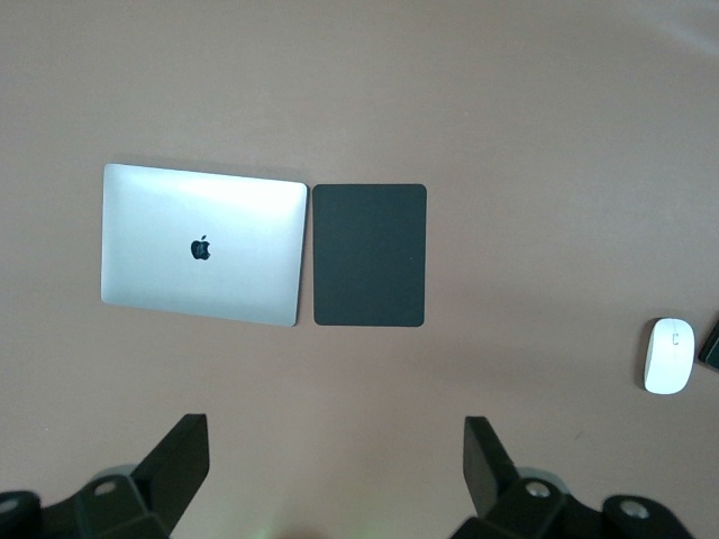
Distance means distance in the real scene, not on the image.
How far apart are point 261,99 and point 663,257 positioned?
0.618 metres

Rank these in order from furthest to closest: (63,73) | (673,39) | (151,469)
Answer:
1. (63,73)
2. (673,39)
3. (151,469)

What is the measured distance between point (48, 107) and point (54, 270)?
0.241m

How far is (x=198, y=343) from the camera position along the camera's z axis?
66.7 cm

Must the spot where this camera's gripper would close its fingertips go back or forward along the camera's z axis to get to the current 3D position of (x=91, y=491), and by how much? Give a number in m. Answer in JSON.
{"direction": "back", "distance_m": 0.061}

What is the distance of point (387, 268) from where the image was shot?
637mm

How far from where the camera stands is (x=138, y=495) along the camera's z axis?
103mm

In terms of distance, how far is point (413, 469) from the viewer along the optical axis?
0.675 m

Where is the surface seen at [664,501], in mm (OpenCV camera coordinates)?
(461, 348, 661)

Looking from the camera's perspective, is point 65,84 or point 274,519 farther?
point 274,519

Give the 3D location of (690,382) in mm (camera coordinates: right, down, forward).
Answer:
(484, 160, 639)

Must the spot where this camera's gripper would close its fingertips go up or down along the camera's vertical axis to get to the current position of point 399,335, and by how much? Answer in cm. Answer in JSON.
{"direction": "down", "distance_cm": 2.8}

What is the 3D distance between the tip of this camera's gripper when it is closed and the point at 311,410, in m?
0.532

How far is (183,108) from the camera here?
2.049 ft

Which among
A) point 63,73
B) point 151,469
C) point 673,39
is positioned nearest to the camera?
point 151,469

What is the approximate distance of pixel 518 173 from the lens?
24.12 inches

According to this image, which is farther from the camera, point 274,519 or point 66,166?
point 274,519

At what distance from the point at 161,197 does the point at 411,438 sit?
52.2 centimetres

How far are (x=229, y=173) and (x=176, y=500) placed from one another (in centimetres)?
56.5

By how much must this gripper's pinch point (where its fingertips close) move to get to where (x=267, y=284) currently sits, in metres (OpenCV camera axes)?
(-0.130, -0.047, 0.477)

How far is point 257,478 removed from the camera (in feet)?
2.264

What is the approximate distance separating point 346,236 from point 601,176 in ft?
1.212

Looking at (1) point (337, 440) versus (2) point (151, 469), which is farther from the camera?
(1) point (337, 440)

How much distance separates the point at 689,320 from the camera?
0.628m

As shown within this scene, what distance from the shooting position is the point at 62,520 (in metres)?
0.100

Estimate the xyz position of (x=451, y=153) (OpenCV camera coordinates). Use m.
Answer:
(0.124, -0.171, 0.614)

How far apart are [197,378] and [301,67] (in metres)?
0.489
